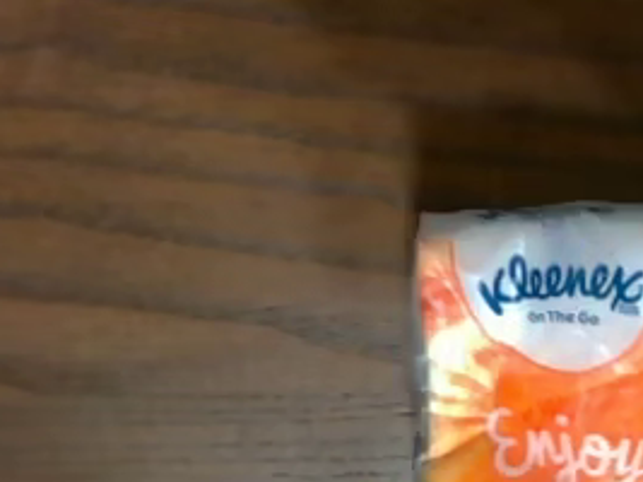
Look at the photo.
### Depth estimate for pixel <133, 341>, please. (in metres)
About 0.17 metres from the camera.

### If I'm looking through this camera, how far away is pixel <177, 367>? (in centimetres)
It's 17 centimetres away.

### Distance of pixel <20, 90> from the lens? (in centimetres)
17 centimetres from the camera.

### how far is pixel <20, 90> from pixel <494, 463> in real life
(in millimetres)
That's roughly 117 millimetres.

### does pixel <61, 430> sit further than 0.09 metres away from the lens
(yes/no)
Yes

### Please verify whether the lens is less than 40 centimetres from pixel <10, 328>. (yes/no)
Yes

